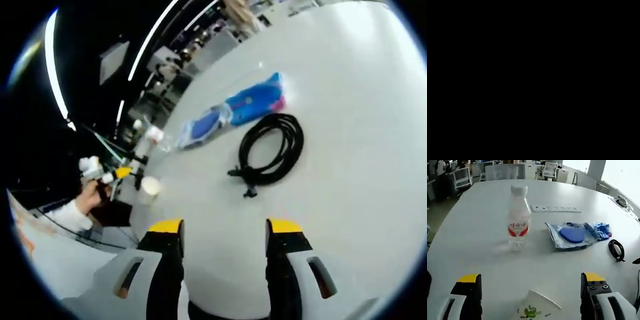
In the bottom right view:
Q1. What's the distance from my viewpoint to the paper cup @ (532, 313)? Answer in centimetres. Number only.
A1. 12.4

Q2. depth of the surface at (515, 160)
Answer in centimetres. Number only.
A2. 180.6

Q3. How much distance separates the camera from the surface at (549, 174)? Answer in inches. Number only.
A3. 108.0

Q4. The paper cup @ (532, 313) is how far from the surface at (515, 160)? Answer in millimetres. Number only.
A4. 2739

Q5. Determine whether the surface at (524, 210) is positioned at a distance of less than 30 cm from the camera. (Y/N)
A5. Y

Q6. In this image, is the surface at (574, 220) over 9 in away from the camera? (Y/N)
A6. Y

